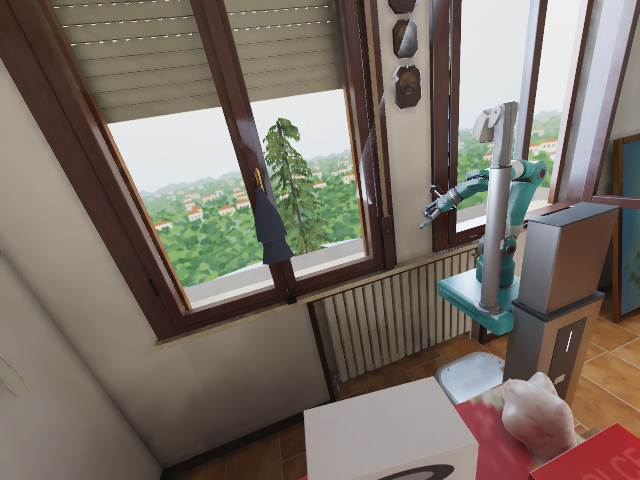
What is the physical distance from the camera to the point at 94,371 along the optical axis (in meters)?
1.021

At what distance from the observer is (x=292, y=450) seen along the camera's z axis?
1312mm

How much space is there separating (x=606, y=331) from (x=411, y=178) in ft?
6.169

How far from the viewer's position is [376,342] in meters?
1.463

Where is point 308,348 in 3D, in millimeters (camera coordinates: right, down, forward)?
(-65, 609, 1299)

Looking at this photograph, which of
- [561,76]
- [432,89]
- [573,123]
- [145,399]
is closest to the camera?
[432,89]

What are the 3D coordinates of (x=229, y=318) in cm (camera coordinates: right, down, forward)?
(-42.8, 37.2, 109.5)

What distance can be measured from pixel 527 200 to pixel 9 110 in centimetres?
176.4

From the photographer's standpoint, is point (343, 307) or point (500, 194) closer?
point (500, 194)

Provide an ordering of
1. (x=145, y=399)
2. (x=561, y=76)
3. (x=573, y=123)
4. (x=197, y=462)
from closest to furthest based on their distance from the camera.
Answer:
(x=145, y=399) → (x=197, y=462) → (x=573, y=123) → (x=561, y=76)

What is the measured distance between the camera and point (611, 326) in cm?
165.0

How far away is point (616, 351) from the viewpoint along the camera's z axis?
1.485 meters

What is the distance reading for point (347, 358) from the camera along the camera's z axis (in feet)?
4.729

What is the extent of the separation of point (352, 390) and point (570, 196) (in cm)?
197.0

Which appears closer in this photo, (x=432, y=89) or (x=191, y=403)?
(x=432, y=89)

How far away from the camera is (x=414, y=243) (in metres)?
1.276

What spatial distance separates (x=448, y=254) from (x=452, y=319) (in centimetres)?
58.3

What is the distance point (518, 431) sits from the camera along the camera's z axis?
527 millimetres

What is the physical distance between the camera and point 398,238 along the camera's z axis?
1.238 metres

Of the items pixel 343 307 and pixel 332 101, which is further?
pixel 332 101

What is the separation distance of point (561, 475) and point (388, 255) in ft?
2.880

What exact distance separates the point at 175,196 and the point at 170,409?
29.236 meters

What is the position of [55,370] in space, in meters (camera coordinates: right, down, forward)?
(-1.007, 0.497, 0.881)
